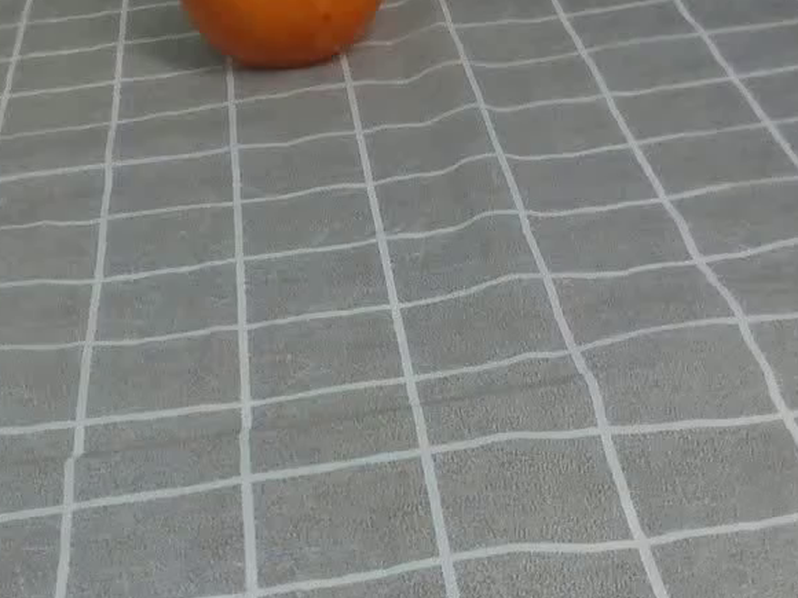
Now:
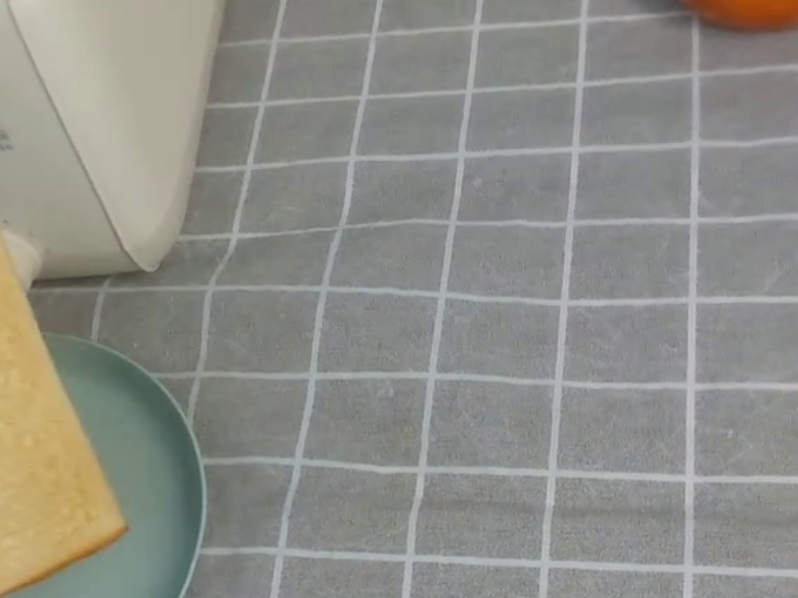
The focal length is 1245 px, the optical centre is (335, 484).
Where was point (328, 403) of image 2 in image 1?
out of view
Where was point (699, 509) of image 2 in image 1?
[258, 427]
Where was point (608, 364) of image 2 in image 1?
[148, 322]
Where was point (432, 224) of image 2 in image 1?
out of view
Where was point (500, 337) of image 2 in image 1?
[19, 315]
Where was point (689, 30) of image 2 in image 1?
[225, 76]
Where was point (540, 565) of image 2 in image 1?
[61, 510]
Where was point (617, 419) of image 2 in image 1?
[157, 365]
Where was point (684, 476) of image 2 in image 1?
[239, 402]
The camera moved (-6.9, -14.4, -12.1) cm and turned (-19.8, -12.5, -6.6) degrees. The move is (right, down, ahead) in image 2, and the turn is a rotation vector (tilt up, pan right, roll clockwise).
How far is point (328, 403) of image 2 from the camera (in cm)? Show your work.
In image 1: out of view, so can't triangulate
Estimated depth: about 50.6 cm
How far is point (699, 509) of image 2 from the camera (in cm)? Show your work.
In image 1: (258, 427)
Lens distortion: small
Without the rotation = (258, 427) rotated by (19.8, 12.5, 6.6) degrees = (573, -27)
Shift in y = -27 - 509 = -536 px
Pixels from centre = -27 - 484 = -511 px
Depth = (focal length * move down - pixels from centre * move ahead) / shift = (1245 * (-14.4) - (-511) * (-12.1)) / (-536) = (-17928 - 6183.1) / (-536) = -24111.1 / (-536) = 45.0 cm
